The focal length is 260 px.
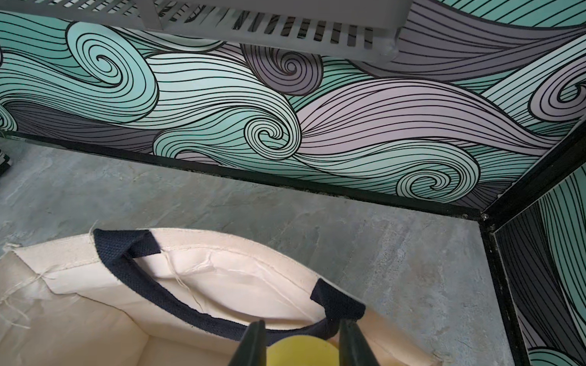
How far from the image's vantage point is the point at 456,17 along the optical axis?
31.1 cm

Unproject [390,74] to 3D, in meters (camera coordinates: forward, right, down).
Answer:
(0.379, 0.144, -0.149)

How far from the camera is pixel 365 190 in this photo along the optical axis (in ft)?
1.84

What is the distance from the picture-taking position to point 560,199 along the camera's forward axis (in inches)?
15.47

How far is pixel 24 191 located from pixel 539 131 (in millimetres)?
907

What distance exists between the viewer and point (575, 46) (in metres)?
0.30

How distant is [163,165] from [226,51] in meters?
0.29

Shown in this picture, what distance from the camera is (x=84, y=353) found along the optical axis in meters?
0.26

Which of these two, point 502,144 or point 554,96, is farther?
point 502,144

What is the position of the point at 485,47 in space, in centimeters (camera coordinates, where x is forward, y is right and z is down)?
(32.5, 24.6, -16.2)

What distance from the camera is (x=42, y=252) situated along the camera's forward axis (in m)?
0.20

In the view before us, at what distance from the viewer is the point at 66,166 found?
542 mm

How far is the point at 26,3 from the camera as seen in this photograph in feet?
0.78

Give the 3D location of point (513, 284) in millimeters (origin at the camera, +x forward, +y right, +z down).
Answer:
(457, 407, 175)

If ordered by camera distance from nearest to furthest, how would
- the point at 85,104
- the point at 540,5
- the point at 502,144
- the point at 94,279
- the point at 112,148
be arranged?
the point at 94,279
the point at 540,5
the point at 502,144
the point at 85,104
the point at 112,148

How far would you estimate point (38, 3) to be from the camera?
9.31 inches

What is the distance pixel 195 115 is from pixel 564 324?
68.4cm

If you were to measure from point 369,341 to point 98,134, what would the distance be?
2.244 ft

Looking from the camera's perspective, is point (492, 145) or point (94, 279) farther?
point (492, 145)

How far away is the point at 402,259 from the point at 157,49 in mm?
535

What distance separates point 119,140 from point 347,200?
20.78 inches

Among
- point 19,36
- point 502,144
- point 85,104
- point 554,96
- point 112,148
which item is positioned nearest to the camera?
point 554,96
